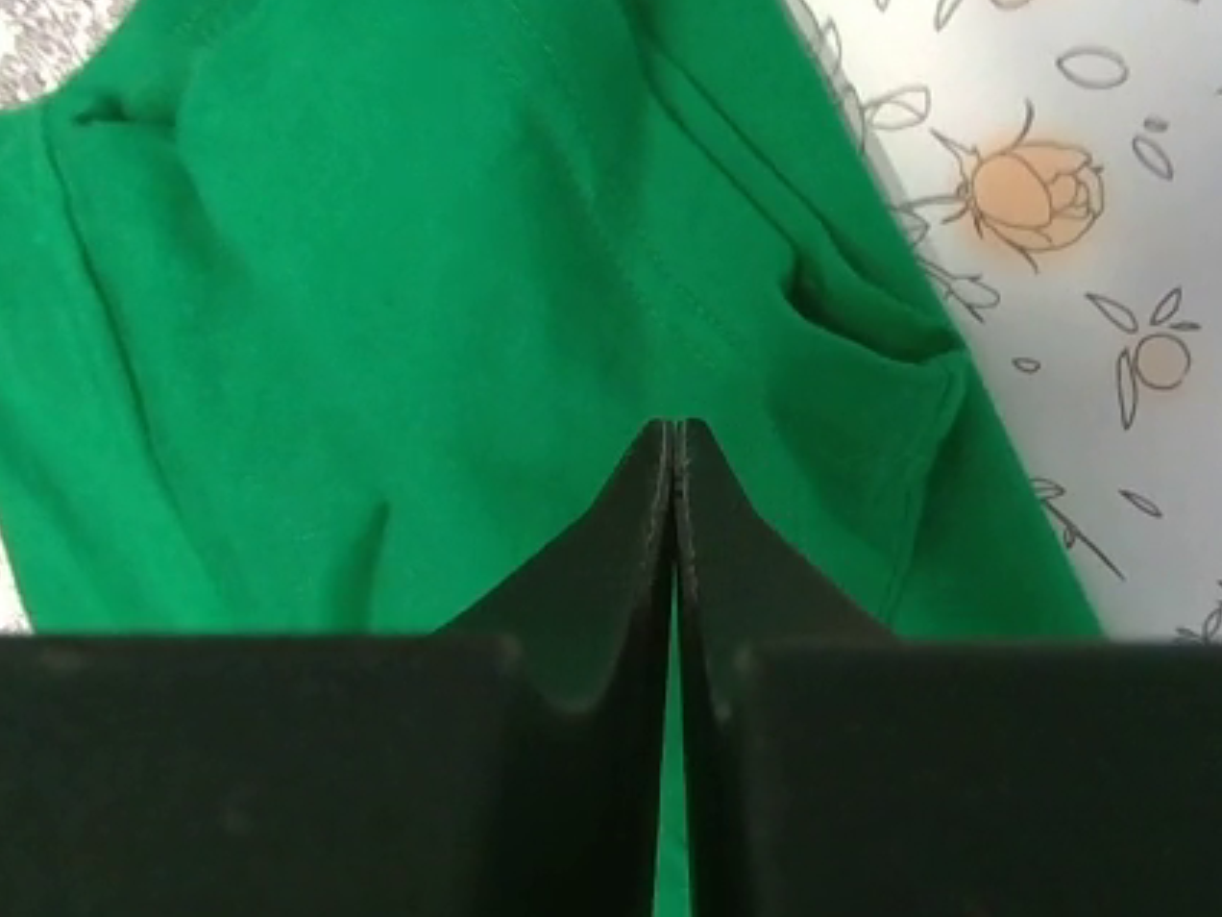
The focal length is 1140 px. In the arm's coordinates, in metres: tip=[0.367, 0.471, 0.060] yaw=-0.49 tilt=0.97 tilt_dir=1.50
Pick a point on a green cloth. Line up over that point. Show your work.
Green cloth: at (456, 171)
Going straight down, the gripper lands at: (777, 422)
Gap right in the picture ≈ -0.046 m
Gap up in the picture ≈ 0.040 m
Picture right, in the arm's axes = (cos(yaw), sin(yaw)) = (cos(-0.49), sin(-0.49)) = (0.882, -0.471)
Picture up, in the arm's axes = (-sin(yaw), cos(yaw)) = (0.471, 0.882)
Move = gap right · picture right + gap up · picture up = -0.046 · (0.882, -0.471) + 0.040 · (0.471, 0.882) = (-0.022, 0.057) m
Goal = tip + move = (0.367, 0.471) + (-0.022, 0.057) = (0.345, 0.528) m
Length of the move = √((-0.022)² + 0.057²) = 0.061 m
Already lined up (within 0.02 m)? 0.061 ≥ 0.02, so no
